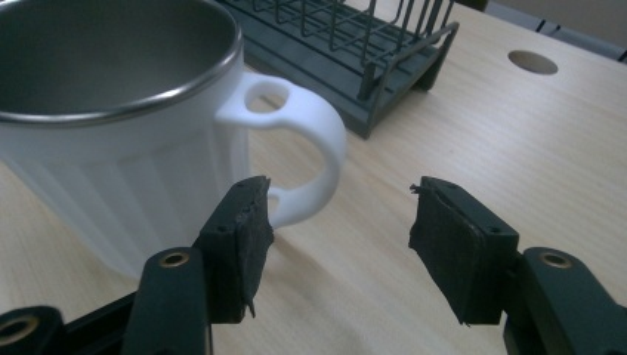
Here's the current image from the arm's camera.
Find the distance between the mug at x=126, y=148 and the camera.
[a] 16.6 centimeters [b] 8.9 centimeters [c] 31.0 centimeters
[b]
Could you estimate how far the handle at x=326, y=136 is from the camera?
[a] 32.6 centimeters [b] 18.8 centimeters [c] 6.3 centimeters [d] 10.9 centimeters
[d]
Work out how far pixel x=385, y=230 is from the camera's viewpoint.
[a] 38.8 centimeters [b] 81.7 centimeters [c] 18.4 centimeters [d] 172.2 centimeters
[c]
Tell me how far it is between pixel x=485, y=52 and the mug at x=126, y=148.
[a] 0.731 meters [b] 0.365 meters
[b]
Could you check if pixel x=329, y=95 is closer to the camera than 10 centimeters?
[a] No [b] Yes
[a]
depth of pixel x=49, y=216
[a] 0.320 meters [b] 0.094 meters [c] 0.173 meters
[c]
